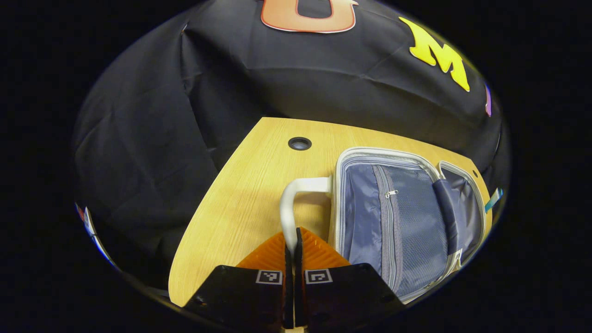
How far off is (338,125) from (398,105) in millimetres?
211

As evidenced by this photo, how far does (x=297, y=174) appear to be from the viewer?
0.24 m

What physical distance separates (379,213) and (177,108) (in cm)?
57.0

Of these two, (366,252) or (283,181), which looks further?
(283,181)

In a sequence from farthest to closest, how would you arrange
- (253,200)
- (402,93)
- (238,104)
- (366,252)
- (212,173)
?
(212,173)
(238,104)
(402,93)
(253,200)
(366,252)

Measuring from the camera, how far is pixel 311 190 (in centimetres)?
17.4

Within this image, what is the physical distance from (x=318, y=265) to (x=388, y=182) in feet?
0.56

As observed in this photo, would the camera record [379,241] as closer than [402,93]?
Yes

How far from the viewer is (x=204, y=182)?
1.698 ft

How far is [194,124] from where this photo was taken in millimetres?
394

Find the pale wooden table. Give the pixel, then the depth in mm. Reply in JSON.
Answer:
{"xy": [241, 199], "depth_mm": 198}

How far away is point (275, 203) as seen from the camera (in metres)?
0.20

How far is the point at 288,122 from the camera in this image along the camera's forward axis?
399 millimetres

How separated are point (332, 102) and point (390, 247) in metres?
0.40

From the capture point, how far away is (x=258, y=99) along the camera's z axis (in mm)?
385

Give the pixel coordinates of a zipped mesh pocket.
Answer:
[393,217]

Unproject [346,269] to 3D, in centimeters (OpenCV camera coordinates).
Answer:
(2.9, 6.4, 6.1)

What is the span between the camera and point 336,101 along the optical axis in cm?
36.0

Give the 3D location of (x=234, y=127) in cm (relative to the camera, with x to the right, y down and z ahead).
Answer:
(-20.7, -16.2, 45.8)
